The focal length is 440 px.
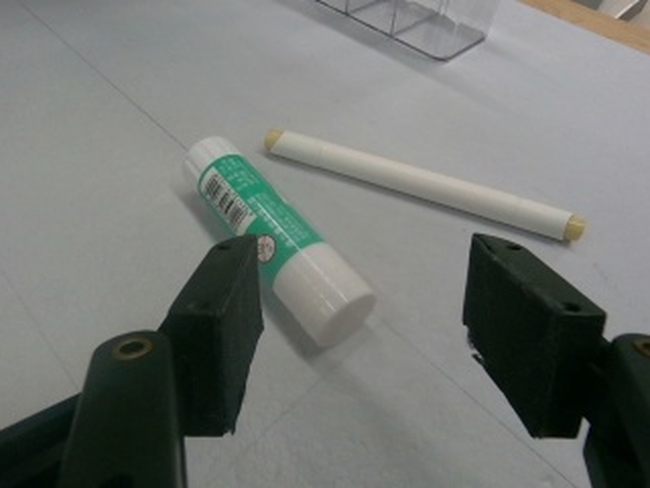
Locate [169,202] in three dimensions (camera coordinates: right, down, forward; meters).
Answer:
(-0.068, -0.018, 0.193)

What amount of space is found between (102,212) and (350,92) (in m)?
0.148

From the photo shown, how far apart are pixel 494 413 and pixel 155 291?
126 mm

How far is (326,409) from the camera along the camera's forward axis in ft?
0.465

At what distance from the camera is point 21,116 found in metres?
0.223

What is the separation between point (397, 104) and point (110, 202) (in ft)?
0.519

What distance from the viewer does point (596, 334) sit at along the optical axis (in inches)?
2.69

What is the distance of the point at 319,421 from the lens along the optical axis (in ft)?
0.457

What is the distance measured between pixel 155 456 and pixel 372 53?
0.281 meters

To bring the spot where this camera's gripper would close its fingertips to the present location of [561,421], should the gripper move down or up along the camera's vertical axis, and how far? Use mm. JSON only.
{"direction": "down", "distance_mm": 23}

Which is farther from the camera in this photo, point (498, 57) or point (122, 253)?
point (498, 57)

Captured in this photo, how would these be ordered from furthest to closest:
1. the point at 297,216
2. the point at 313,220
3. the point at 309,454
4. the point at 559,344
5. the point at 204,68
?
1. the point at 204,68
2. the point at 313,220
3. the point at 297,216
4. the point at 309,454
5. the point at 559,344

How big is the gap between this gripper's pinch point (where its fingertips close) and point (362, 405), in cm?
5.5

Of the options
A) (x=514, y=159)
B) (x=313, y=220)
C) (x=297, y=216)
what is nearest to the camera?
(x=297, y=216)

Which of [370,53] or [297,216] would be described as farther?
[370,53]

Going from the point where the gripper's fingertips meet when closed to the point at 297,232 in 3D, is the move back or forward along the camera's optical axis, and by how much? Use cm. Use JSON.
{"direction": "forward", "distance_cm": 4.0}

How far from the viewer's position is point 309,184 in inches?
8.08

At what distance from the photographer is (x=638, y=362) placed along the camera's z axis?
6.2 cm

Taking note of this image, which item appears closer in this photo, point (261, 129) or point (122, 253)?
point (122, 253)

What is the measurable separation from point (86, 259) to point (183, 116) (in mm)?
96

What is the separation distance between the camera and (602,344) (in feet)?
0.227

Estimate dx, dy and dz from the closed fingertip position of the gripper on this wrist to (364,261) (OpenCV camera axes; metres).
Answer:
(0.007, 0.001, 0.067)

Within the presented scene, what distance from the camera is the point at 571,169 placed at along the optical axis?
22.4 cm

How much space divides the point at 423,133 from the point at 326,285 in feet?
0.424

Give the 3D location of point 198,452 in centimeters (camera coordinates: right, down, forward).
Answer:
(-3.8, 6.2, 13.1)

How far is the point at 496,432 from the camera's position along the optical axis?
141mm

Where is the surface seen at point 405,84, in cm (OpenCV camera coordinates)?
(4.8, -9.5, 26.3)
